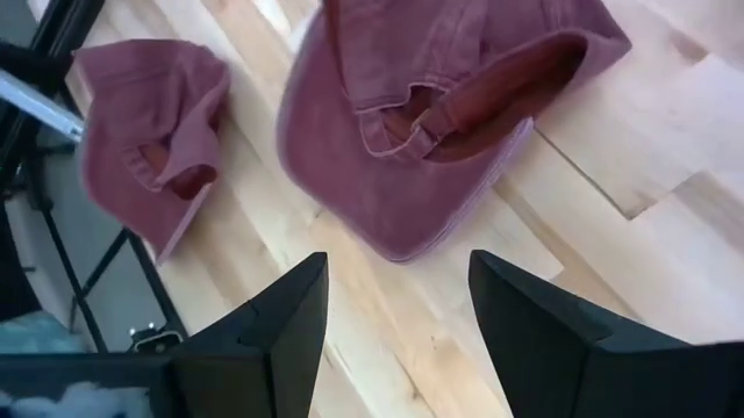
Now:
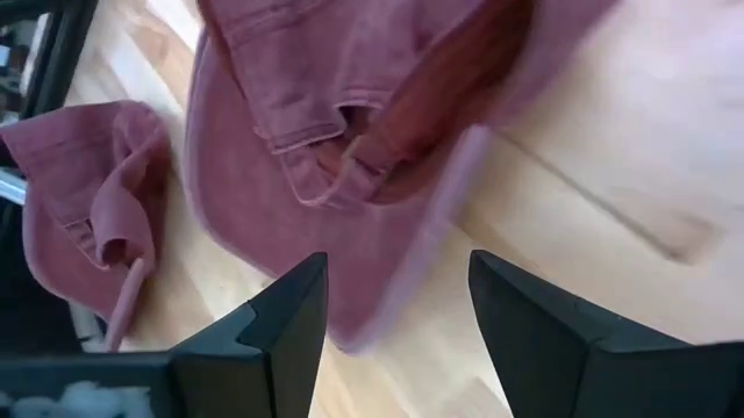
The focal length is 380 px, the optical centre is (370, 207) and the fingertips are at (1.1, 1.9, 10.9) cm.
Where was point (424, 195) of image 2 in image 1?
[475, 160]
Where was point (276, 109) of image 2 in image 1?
[362, 79]
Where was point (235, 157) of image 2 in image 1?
[319, 110]
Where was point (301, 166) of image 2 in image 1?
[373, 125]
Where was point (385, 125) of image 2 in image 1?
[450, 106]
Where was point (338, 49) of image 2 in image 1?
[417, 41]
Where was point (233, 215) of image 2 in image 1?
[304, 156]
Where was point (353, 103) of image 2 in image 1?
[426, 85]
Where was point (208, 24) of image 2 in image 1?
[325, 7]
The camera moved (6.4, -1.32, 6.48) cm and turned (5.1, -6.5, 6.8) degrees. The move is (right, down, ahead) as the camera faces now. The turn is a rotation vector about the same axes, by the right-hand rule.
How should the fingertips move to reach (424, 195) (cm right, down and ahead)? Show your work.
In image 1: (475, 160)
Lens distortion: small
Without the rotation = (475, 160) rotated by (-5.1, 6.5, -6.8) degrees = (517, 178)
Disparity in x = 517 − 424 = 93 px
Pixels from centre = 517 − 370 = 147 px
Depth = (focal length × move right − pixels from centre × move ahead) ÷ disparity = (380 × 6.4 − 147 × 6.48) ÷ 93 = (2432 − 952.56) ÷ 93 = 1479.44 ÷ 93 = 15.9 cm
Right of the camera = (x − centre x) × depth ÷ focal length = (424 − 370) × 15.9 ÷ 380 = 2.3 cm
Down from the camera = (y − centre y) × depth ÷ focal length = (195 − 207) × 15.9 ÷ 380 = -0.5 cm
From the fingertips = (right, down, depth) − fingertips = (2.3, -0.5, 15.9) − (1.1, 1.9, 10.9) = (1.2, -2.4, 5.0) cm
Between the fingers? no
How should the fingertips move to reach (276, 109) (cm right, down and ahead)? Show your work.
In image 1: (362, 79)
Lens distortion: small
Without the rotation = (362, 79) rotated by (-5.1, 6.5, -6.8) degrees = (392, 115)
Disparity in x = 392 − 276 = 116 px
Pixels from centre = 392 − 370 = 22 px
Depth = (focal length × move right − pixels from centre × move ahead) ÷ disparity = (380 × 6.4 − 22 × 6.48) ÷ 116 = (2432 − 142.56) ÷ 116 = 2289.44 ÷ 116 = 19.7 cm
Right of the camera = (x − centre x) × depth ÷ focal length = (276 − 370) × 19.7 ÷ 380 = -4.9 cm
Down from the camera = (y − centre y) × depth ÷ focal length = (109 − 207) × 19.7 ÷ 380 = -5.1 cm
From the fingertips = (right, down, depth) − fingertips = (-4.9, -5.1, 19.7) − (1.1, 1.9, 10.9) = (-6.0, -7.0, 8.8) cm
Between the fingers? no
